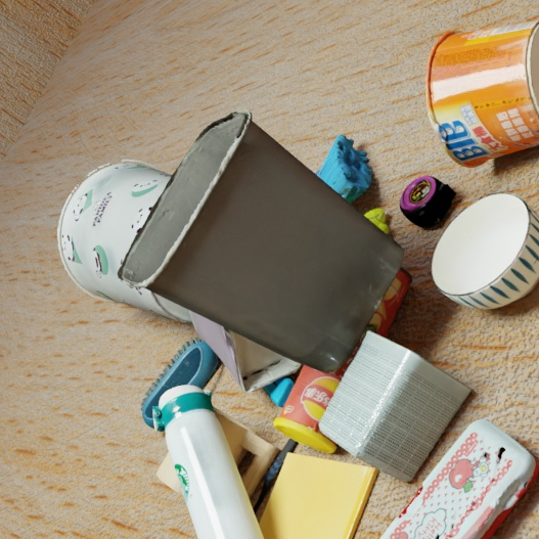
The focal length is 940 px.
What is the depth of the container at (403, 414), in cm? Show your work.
Edge pixels: (340, 380), (441, 436)
Real size across the view ≈ 11.2 cm
Size in the image = √((441 − 340)² + (436 − 380)²) = 115 px
Distance = focal length × real size ÷ size in the image = 940 × 11.2 ÷ 115 = 91.5 cm
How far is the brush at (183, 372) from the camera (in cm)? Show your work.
Edge pixels: (210, 347), (144, 422)
Real size across the view ≈ 13.6 cm
Size in the image = √((210 − 144)² + (422 − 347)²) = 100 px
Distance = focal length × real size ÷ size in the image = 940 × 13.6 ÷ 100 = 127.8 cm
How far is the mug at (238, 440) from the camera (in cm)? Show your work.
Edge pixels: (156, 475), (278, 450)
Real size across the view ≈ 14.7 cm
Size in the image = √((278 − 156)² + (475 − 450)²) = 125 px
Distance = focal length × real size ÷ size in the image = 940 × 14.7 ÷ 125 = 110.5 cm
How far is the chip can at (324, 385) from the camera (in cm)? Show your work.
Edge pixels: (401, 269), (321, 450)
Real size across the view ≈ 21.6 cm
Size in the image = √((401 − 321)² + (450 − 269)²) = 198 px
Distance = focal length × real size ÷ size in the image = 940 × 21.6 ÷ 198 = 102.5 cm
